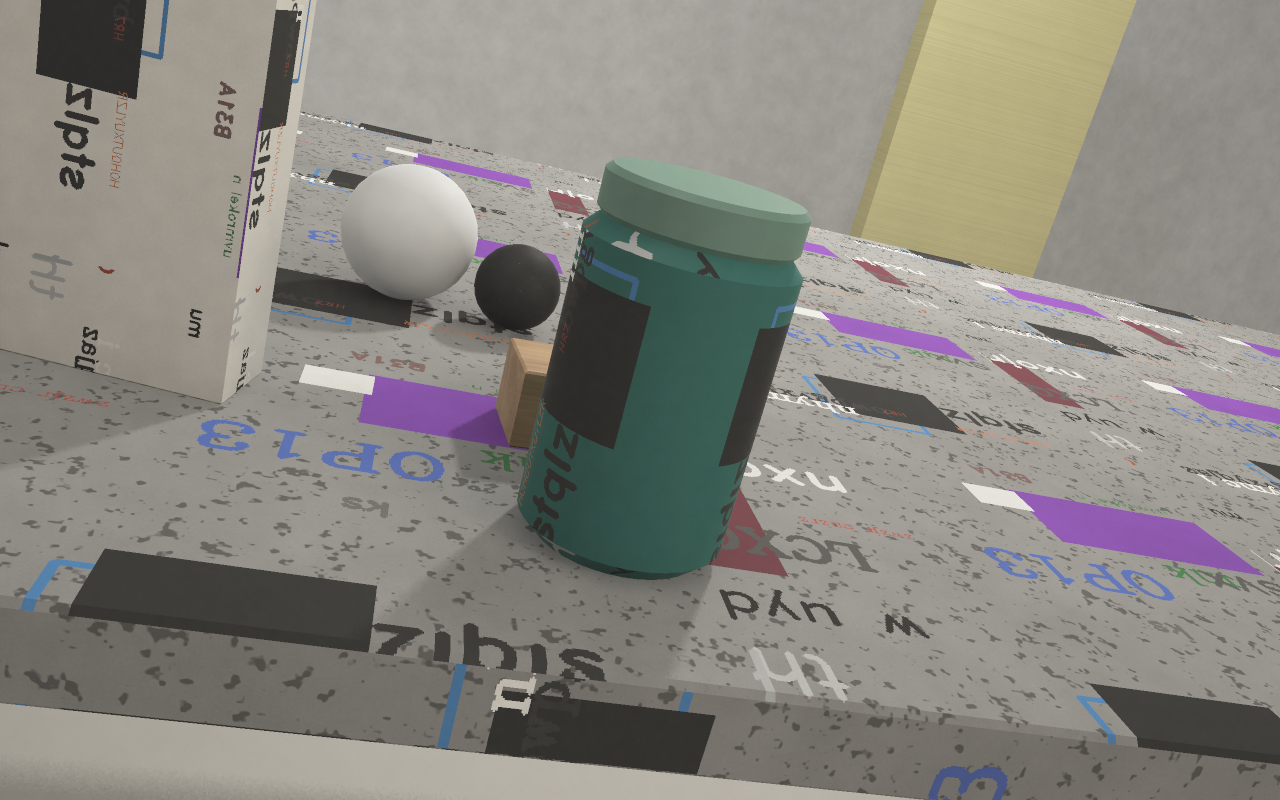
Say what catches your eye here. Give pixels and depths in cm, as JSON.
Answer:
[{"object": "ball", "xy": [409, 232], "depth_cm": 51.8}]

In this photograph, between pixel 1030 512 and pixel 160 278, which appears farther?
pixel 1030 512

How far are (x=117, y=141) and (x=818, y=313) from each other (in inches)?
20.24

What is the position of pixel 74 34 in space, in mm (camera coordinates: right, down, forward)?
(-177, -115, 347)

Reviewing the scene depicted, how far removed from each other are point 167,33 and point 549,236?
1.496ft

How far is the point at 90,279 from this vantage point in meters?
0.372

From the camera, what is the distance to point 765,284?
0.311 m

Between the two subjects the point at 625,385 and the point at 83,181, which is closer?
the point at 625,385

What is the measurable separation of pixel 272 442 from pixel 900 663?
0.701ft

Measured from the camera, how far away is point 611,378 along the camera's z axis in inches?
12.51

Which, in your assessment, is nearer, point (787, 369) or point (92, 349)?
point (92, 349)

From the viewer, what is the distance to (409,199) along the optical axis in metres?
0.520

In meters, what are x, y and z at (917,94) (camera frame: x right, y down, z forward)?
(0.524, -0.577, 2.089)

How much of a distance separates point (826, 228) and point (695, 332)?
3.514 meters

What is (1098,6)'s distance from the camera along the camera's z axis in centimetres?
208.2

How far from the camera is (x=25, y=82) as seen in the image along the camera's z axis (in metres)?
0.353

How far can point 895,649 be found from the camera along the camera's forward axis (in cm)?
34.2

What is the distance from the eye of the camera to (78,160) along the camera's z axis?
0.360m
